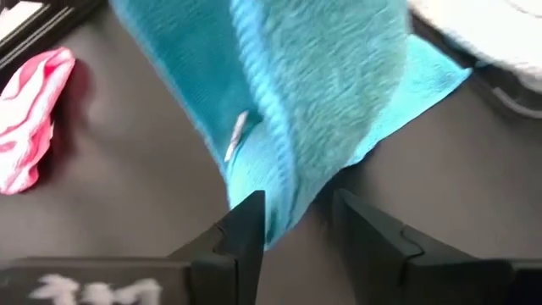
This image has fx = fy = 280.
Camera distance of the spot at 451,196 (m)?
~0.210 meters
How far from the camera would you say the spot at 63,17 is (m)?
~0.433 meters
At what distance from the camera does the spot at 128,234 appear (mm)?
~293 millimeters
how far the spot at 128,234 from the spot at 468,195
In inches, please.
~12.6 inches
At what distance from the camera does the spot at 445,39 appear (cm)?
~24.3 centimeters
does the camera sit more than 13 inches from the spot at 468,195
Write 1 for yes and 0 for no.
0
